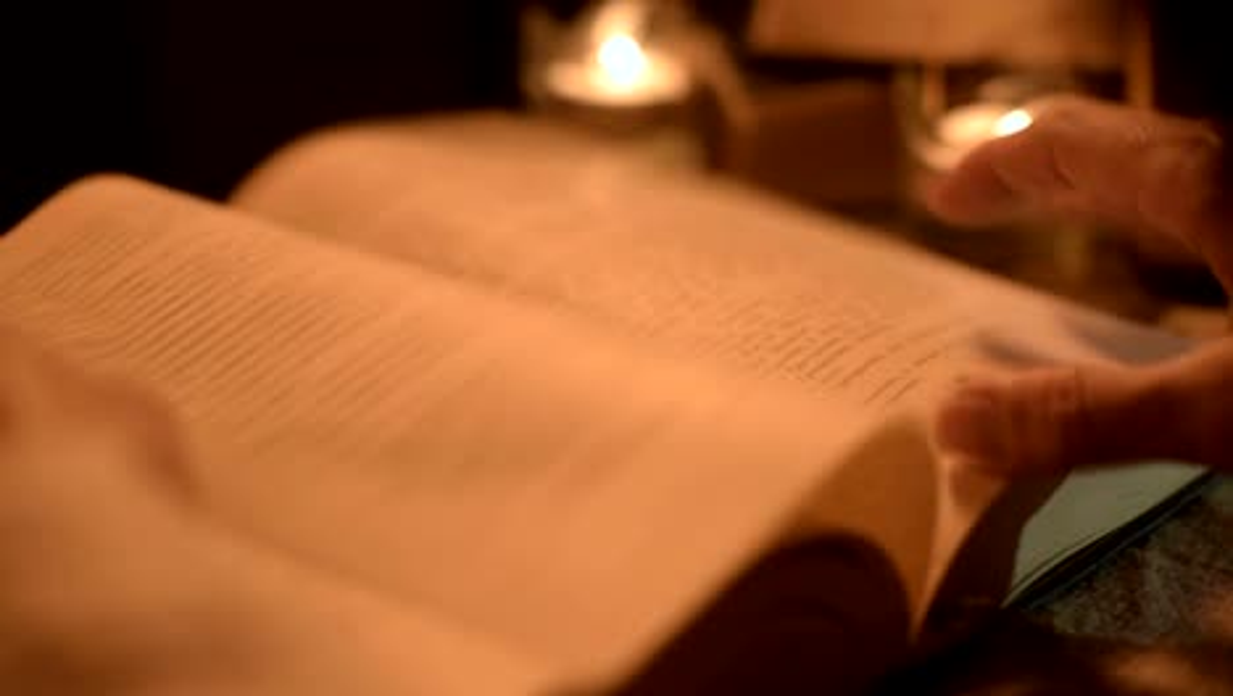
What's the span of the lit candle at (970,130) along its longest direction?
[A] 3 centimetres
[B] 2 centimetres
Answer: [A] 3 centimetres
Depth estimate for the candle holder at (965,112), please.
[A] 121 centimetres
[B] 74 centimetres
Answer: [B] 74 centimetres
